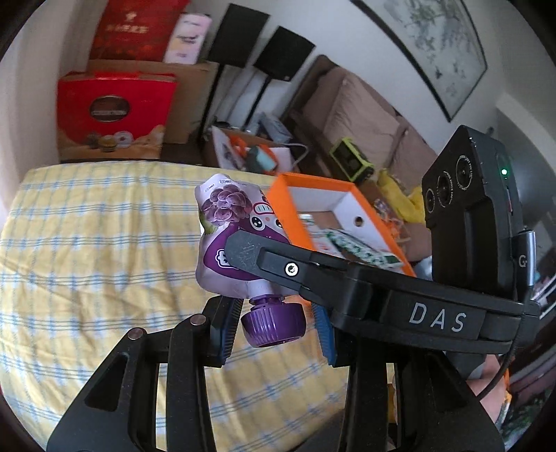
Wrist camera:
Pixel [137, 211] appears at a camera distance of 22 cm.
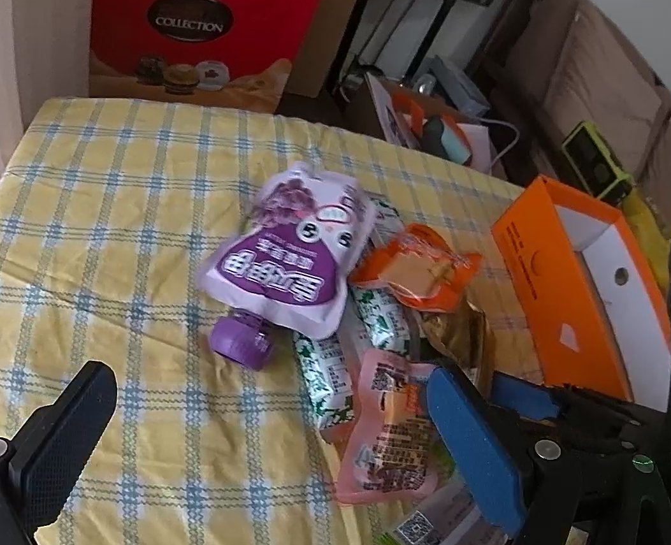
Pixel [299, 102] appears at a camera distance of 66 cm.
